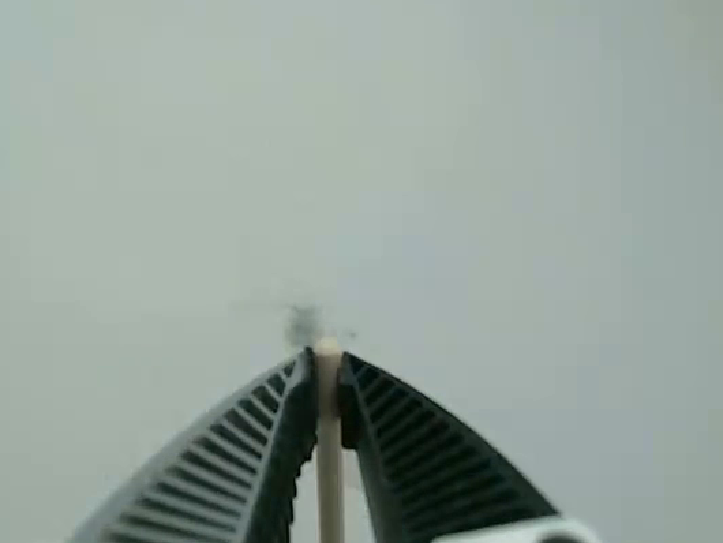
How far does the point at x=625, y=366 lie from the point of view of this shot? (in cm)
Looks like 46.9 cm.
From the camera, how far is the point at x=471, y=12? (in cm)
Estimated at 42.5 cm.
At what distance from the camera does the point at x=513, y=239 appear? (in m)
Roughly 0.440 m from the viewpoint.
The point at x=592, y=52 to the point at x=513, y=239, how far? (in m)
It comes to 0.153 m.
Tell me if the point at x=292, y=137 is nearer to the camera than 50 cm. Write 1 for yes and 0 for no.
1
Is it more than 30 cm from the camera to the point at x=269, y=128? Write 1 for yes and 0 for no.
1
